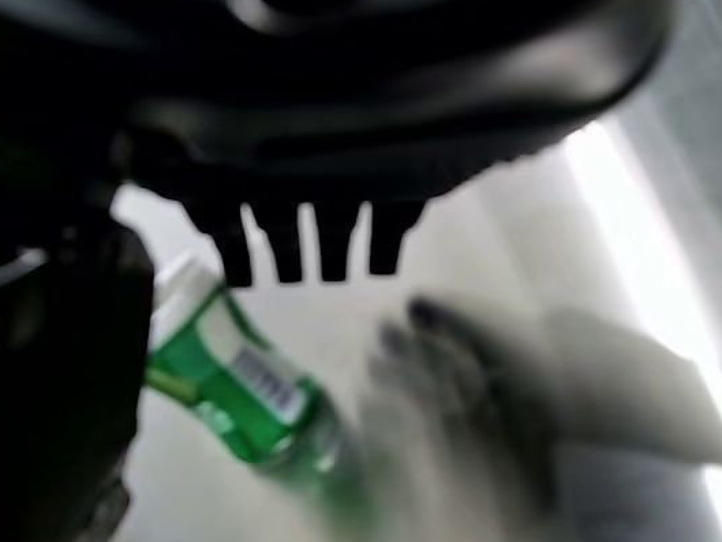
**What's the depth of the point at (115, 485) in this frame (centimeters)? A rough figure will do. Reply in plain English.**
The point at (115, 485) sits 8 cm from the camera.

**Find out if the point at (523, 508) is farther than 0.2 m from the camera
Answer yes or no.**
No.

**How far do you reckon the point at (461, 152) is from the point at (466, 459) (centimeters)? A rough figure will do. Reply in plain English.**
A string stretched from the point at (461, 152) to the point at (466, 459) would measure 11 cm.

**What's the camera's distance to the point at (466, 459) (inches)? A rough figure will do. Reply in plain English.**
From the lens, the point at (466, 459) is about 6 in away.

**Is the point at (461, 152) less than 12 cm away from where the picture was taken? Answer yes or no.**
Yes.

